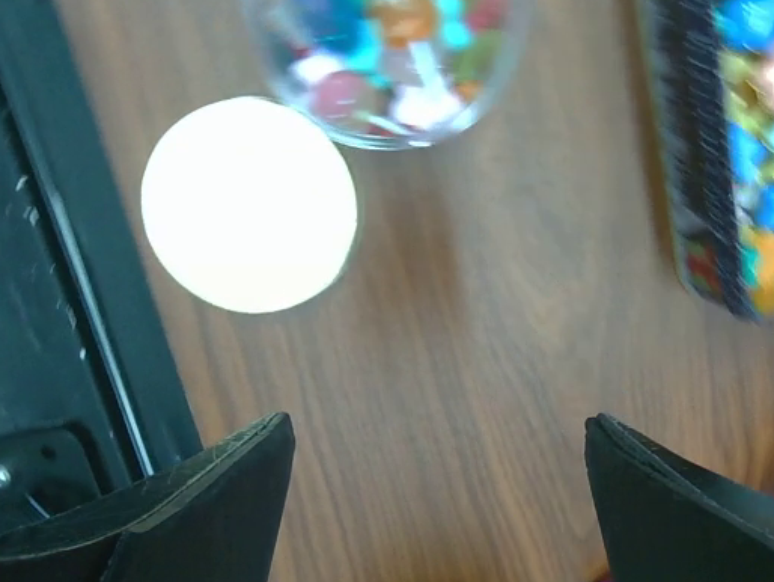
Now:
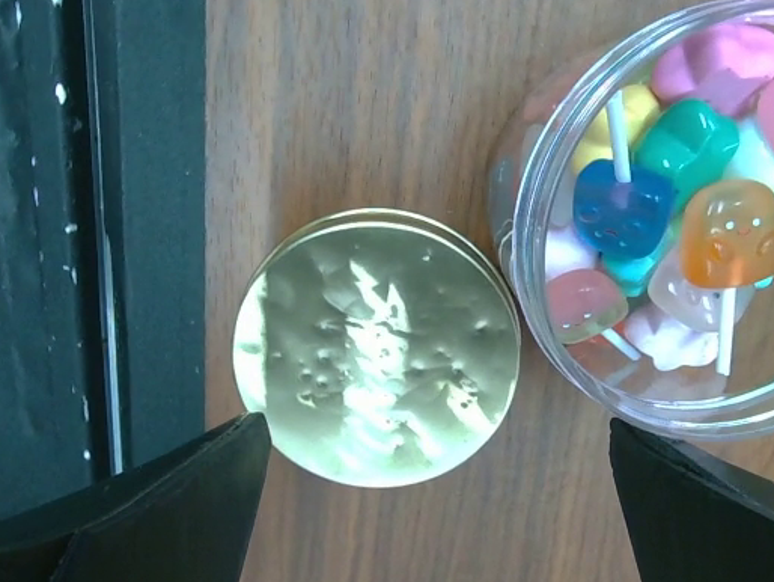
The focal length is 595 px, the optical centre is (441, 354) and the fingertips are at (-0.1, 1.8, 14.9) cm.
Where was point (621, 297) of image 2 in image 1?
[368, 86]
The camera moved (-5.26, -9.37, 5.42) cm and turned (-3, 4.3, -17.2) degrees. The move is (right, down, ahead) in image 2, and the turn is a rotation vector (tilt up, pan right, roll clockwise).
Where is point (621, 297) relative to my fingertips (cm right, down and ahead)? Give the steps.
Same point in image 1: (368, 86)
Lens distortion: small
With the camera's turn undone = (368, 86) rotated by (3, -4.3, 17.2) degrees = (411, 29)
Shift in y = 29 - 297 = -268 px
Pixels from centre = 29 - 354 = -325 px
Depth = (focal length · move down - pixels from centre · move ahead) / shift = (595 · (-9.37) - (-325) · 5.42) / (-268) = (-5575.15 - (-1761.5)) / (-268) = -3813.65 / (-268) = 14.2 cm
Right of the camera = (x - centre x) · depth / focal length = (621 - 441) · 14.2 / 595 = 4.3 cm
Down from the camera = (y - centre y) · depth / focal length = (297 - 354) · 14.2 / 595 = -1.4 cm
From the fingertips = (right, down, depth) - fingertips = (4.3, -1.4, 14.2) - (-0.1, 1.8, 14.9) = (4.4, -3.2, -0.7) cm
Between the fingers? no
